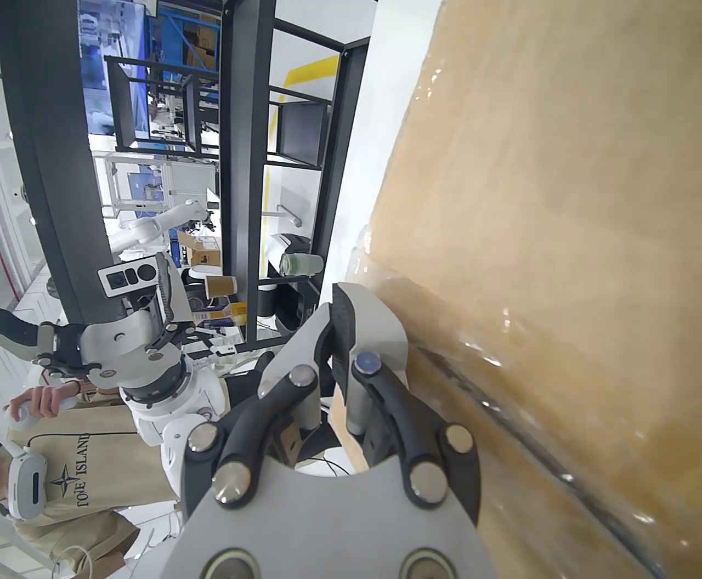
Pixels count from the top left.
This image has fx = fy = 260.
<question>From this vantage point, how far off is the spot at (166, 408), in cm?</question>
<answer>roughly 27.6 cm</answer>
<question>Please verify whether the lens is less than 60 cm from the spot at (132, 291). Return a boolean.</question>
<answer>true</answer>
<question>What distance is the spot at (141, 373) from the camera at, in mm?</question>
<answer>roughly 232 mm</answer>
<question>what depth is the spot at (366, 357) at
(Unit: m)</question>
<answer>roughly 0.080 m</answer>
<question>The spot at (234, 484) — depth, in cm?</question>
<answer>roughly 5.5 cm</answer>
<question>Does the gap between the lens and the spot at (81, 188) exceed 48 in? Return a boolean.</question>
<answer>false</answer>
